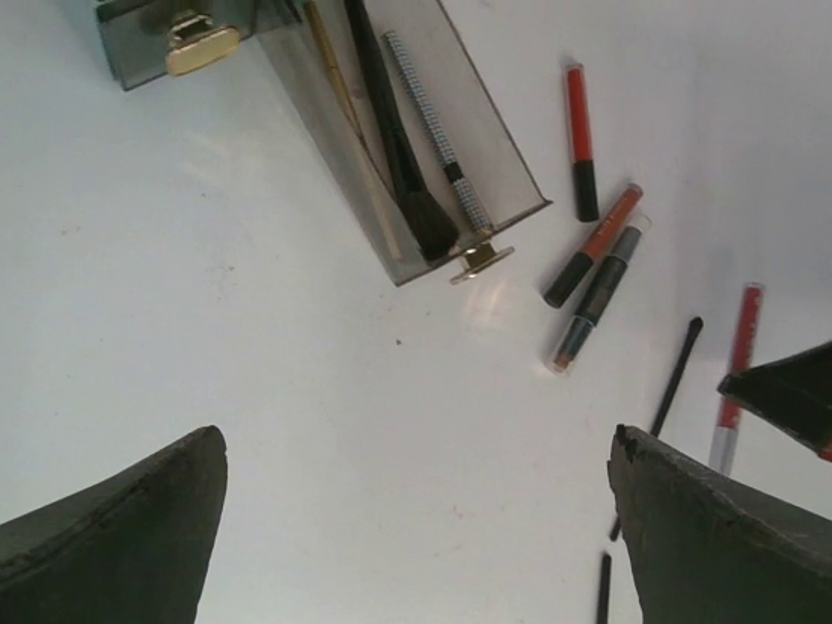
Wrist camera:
Which way is the fluffy black brush from the fingertips, left or right, and how far (millimetres)?
Answer: 10 millimetres right
Tell me whether the jaws would still fall short of the fluffy black brush once pushed 100 millimetres along their axis. Return a boolean.
Answer: true
